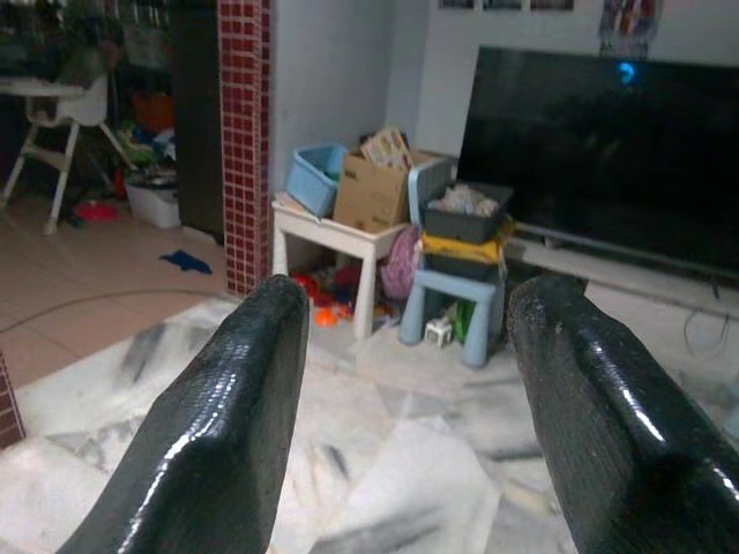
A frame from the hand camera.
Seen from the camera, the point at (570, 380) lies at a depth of 3 in.
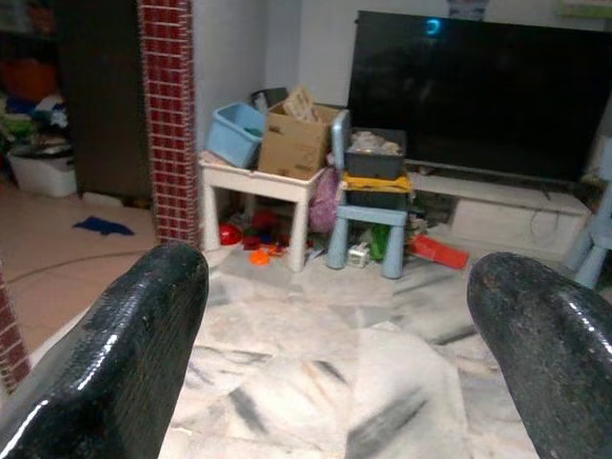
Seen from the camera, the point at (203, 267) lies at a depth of 4 in.
